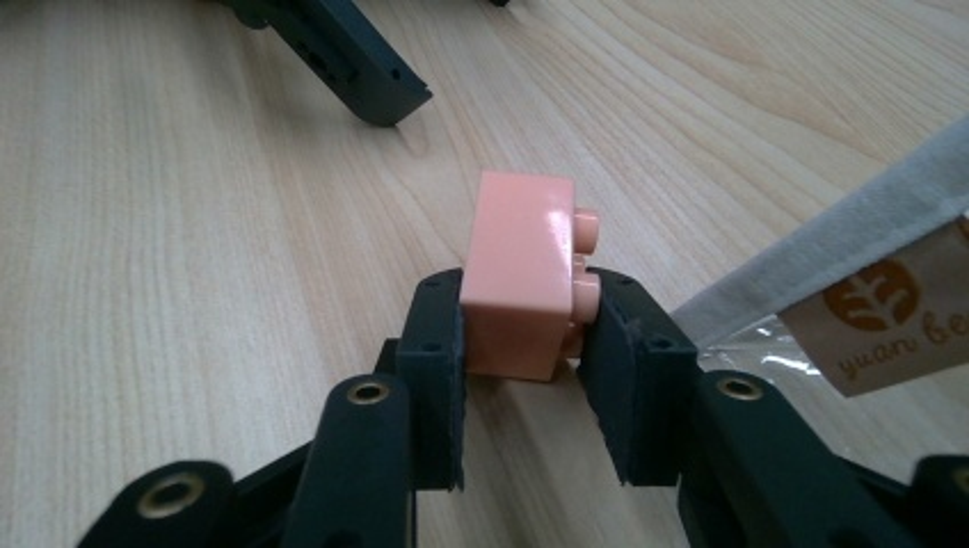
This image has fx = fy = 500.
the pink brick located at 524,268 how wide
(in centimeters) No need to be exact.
2 cm
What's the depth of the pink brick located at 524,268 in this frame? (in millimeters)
The camera is 84 mm from the pink brick located at 524,268.
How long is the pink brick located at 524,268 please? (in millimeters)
I'd guess 40 mm.
